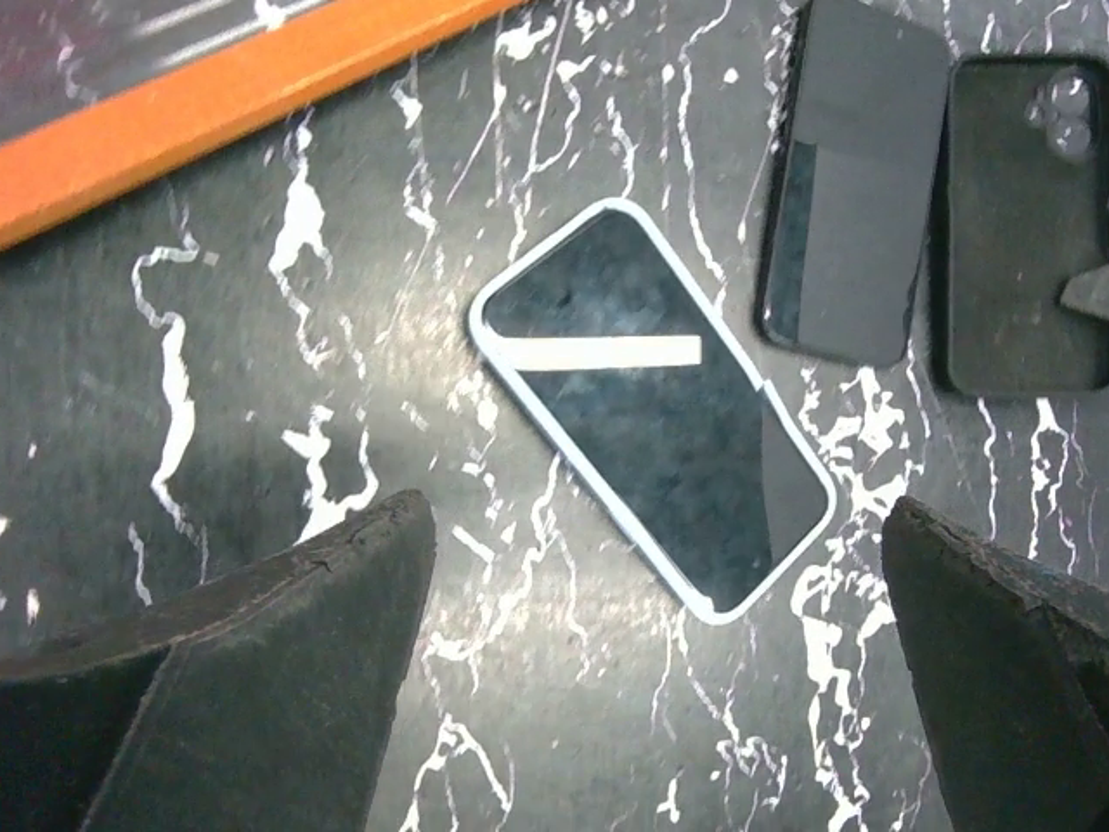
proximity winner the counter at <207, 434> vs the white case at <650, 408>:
counter
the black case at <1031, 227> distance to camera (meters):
0.328
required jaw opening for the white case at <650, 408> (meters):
0.078
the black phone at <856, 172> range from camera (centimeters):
30.7
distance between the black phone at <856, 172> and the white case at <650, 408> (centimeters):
13.4
